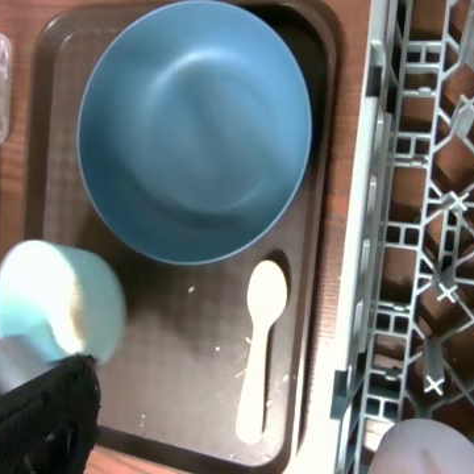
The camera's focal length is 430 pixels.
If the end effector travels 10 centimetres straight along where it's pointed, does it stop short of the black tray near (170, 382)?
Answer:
Yes
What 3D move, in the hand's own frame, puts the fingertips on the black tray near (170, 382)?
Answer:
Move 12.1 centimetres left, 21.6 centimetres down and 22.8 centimetres forward.
